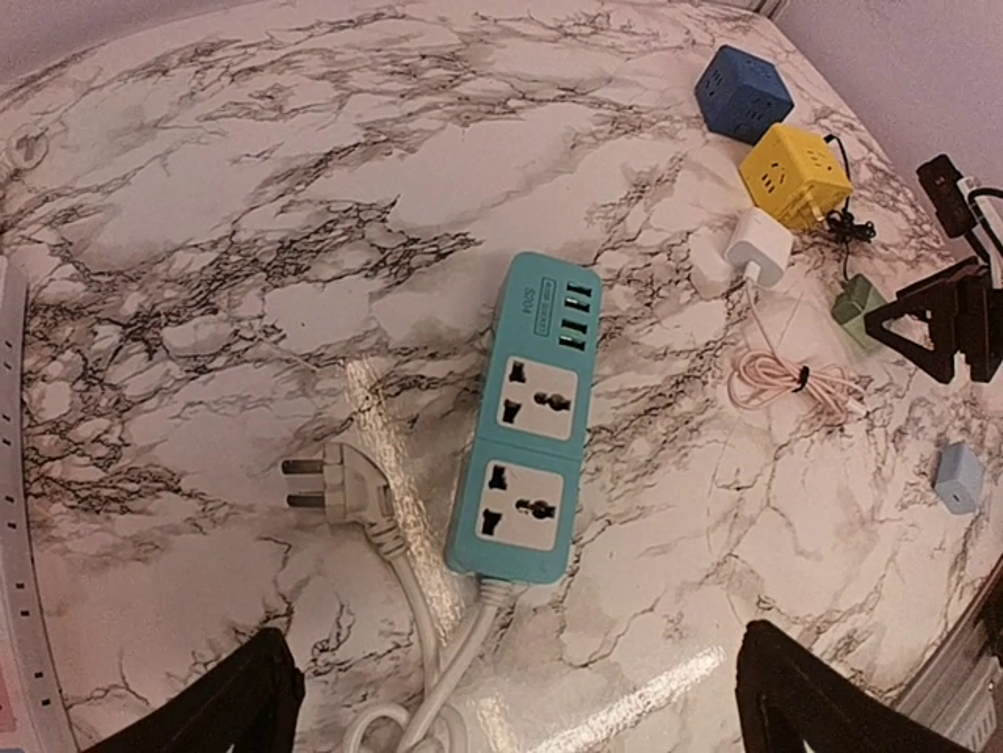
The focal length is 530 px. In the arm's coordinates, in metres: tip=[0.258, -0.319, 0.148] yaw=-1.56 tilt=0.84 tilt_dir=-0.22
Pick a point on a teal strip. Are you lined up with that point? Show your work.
Teal strip: at (525, 425)
Where the gripper would land if it went straight down: (442, 620)
Error right in the picture ~ 0.032 m
Error up in the picture ~ 0.085 m
Picture right, in the arm's axes = (cos(yaw), sin(yaw)) = (cos(-1.56), sin(-1.56)) = (0.011, -1.000)
Picture up, in the arm's axes = (-sin(yaw), cos(yaw)) = (1.000, 0.011)
Move = error right * picture right + error up * picture up = 0.032 * (0.011, -1.000) + 0.085 * (1.000, 0.011) = (0.085, -0.031) m
Target = tip + move = (0.258, -0.319) + (0.085, -0.031) = (0.343, -0.350) m
Distance to move = sqrt(0.085**2 + (-0.031)**2) = 0.090 m
Lined up (within 0.02 m)? 0.090 >= 0.02, so no
